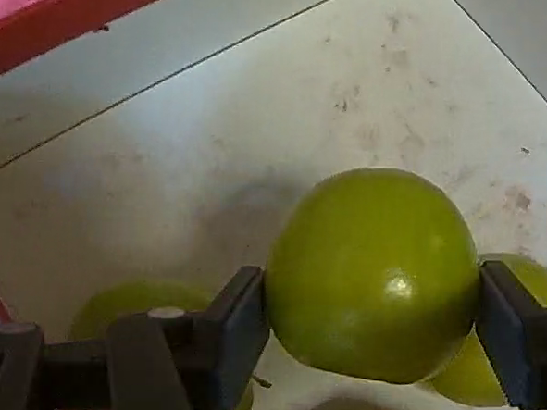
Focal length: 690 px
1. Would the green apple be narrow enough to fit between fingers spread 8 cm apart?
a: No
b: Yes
b
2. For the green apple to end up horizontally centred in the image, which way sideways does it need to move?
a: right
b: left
b
